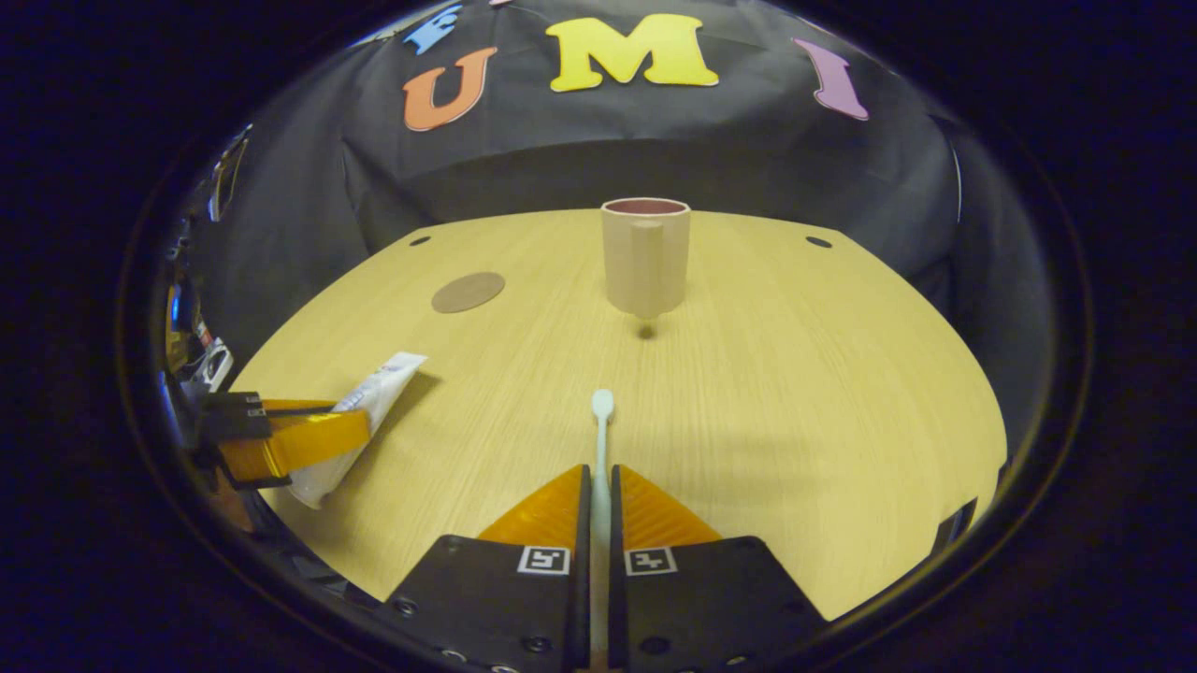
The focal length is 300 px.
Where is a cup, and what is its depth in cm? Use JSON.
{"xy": [644, 258], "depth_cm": 20.2}
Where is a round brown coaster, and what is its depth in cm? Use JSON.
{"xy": [468, 293], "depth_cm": 33.0}
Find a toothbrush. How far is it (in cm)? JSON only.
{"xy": [602, 439], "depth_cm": 16.4}
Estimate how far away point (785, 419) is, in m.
0.170
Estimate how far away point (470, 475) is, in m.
0.156
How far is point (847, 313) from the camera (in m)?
0.252
